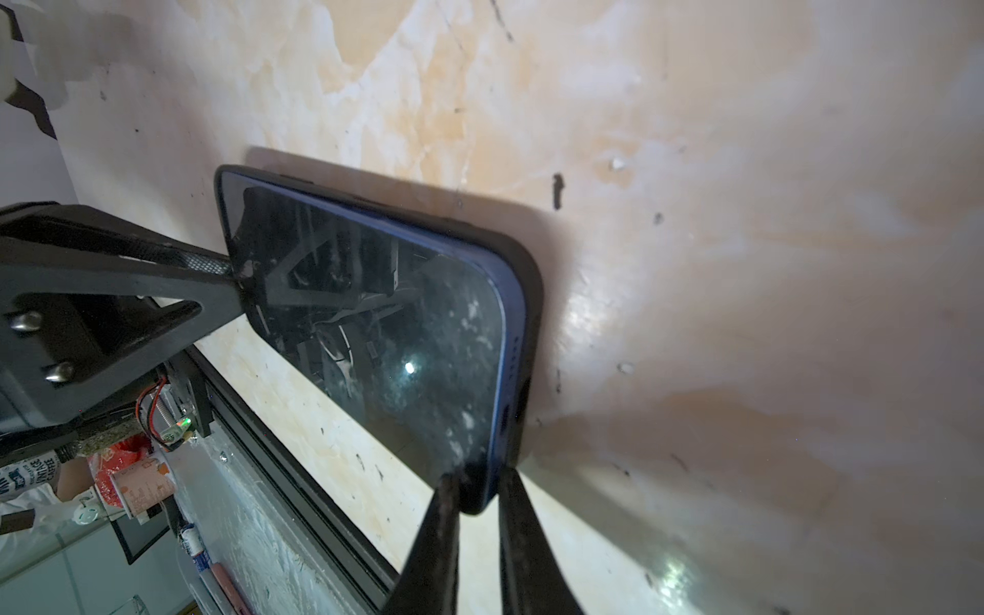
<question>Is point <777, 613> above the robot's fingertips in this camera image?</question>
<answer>No.</answer>
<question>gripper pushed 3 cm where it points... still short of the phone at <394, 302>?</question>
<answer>No.</answer>
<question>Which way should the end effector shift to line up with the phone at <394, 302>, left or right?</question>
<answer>Left.</answer>
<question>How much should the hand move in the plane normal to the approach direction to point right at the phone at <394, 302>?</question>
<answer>2.0 cm left and 4.5 cm up.</answer>
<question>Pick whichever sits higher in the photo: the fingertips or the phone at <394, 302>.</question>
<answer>The phone at <394, 302>.</answer>
